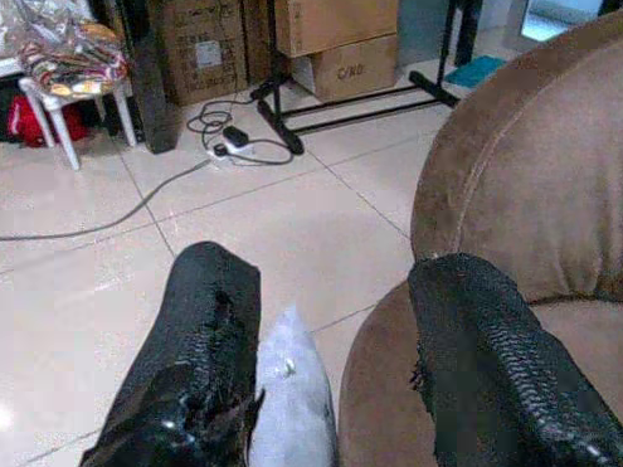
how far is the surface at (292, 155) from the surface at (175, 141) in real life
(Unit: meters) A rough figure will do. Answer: Around 0.41 meters.
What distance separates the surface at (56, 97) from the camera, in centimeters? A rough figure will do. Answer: I'd say 146 centimeters.
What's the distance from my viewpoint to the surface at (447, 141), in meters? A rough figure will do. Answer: Estimated at 0.60 meters.
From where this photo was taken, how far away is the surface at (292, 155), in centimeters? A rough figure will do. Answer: 163 centimeters, roughly.
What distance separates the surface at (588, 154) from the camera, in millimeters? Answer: 574 millimeters.
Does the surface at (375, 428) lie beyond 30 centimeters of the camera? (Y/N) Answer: Y
